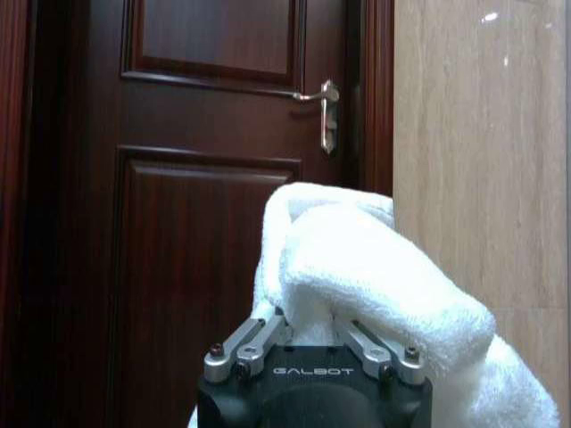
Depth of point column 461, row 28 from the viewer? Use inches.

28.9 in

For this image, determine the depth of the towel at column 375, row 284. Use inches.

6.4 in

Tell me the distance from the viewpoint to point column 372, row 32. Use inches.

26.6 in

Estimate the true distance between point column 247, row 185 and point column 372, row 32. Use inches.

15.8 in

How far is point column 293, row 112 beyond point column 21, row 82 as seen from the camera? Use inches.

7.9 in

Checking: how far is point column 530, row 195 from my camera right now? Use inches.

29.2 in

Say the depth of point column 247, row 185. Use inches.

28.9 in

